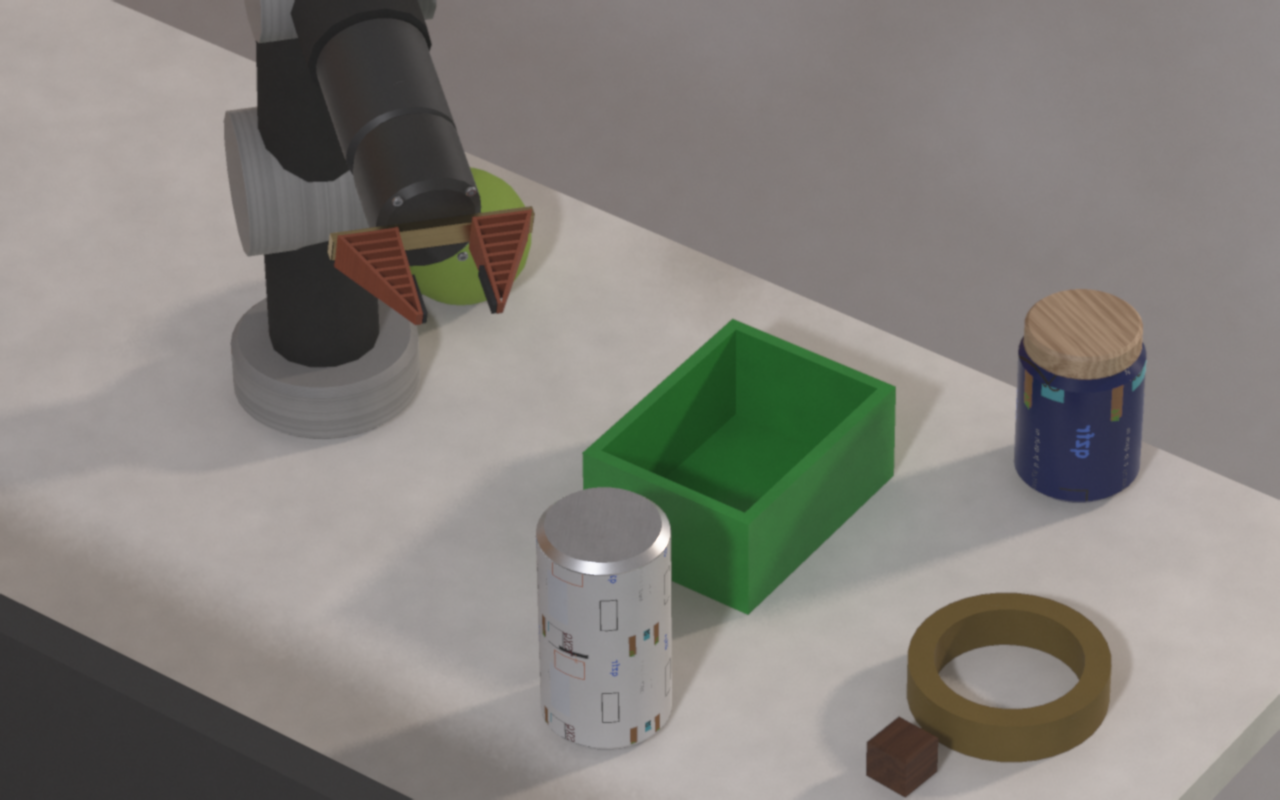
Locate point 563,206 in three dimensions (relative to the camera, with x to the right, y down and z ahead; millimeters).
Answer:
(-43, -109, 3128)

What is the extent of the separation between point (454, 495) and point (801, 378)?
193mm

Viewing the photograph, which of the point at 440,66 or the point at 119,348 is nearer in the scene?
the point at 119,348

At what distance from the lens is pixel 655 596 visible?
2.717 m

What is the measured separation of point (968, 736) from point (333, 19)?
0.502 m

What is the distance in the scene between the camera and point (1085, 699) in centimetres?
275.9

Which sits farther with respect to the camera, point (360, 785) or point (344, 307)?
point (344, 307)

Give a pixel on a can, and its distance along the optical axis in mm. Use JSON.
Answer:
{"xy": [604, 618], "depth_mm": 2711}

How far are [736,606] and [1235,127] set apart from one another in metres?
1.913

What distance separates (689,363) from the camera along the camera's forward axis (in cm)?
291.6

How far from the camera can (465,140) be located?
467.5 cm

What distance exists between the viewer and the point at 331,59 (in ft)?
8.353

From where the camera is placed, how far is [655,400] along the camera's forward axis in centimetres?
289.2

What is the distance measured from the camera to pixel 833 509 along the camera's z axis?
9.479 feet

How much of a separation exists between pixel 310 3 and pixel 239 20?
2.267 meters

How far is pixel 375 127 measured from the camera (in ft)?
8.227

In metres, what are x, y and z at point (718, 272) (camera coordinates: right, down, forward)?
(0.044, -0.071, 3.078)
